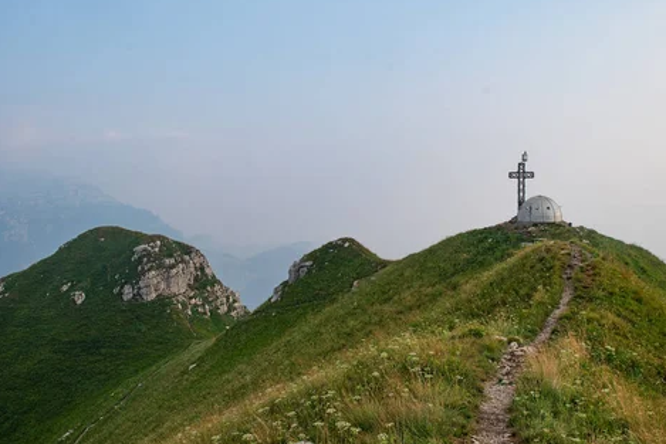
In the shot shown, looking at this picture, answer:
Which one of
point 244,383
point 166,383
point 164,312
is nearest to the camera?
point 244,383

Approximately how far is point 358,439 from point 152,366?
2392 inches

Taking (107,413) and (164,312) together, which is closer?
(107,413)

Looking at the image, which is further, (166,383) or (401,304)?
(166,383)

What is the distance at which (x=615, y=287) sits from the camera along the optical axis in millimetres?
20764

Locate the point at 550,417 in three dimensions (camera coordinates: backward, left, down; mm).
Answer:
(-8249, -4247, 3850)

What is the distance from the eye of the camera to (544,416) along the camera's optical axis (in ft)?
27.8

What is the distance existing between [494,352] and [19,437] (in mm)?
62975

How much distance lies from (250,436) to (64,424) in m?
54.5

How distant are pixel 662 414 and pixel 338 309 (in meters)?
27.7

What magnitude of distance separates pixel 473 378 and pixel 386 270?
33.8 meters

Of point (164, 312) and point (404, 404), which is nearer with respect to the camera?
point (404, 404)

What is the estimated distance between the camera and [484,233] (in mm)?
41179

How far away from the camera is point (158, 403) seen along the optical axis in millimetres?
36865

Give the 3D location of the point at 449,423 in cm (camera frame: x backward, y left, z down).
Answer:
(-819, -226, 394)

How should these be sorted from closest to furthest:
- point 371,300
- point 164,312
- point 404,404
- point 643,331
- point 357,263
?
point 404,404 < point 643,331 < point 371,300 < point 357,263 < point 164,312

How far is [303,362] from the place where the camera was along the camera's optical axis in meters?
26.9

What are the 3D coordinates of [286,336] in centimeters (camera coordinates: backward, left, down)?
(-3817, 426, 1054)

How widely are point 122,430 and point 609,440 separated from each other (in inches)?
1483

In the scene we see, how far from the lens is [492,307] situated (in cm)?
2122

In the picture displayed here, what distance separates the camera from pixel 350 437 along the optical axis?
7.92 meters

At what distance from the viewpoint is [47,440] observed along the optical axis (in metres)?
48.3

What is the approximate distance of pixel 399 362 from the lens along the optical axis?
1164 centimetres
